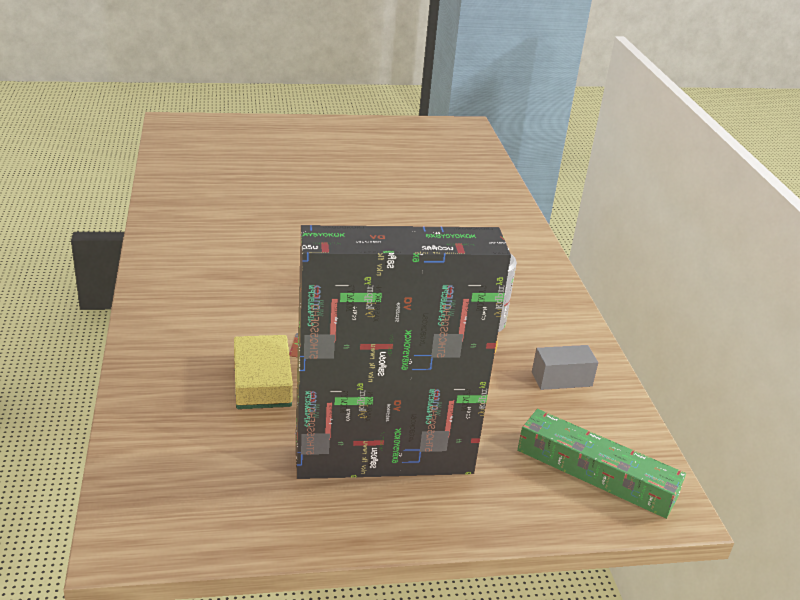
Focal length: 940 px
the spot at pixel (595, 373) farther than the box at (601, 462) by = 0.166 m
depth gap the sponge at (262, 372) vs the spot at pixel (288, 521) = 0.152 m
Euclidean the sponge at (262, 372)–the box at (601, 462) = 0.421 m
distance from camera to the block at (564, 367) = 1.221 m
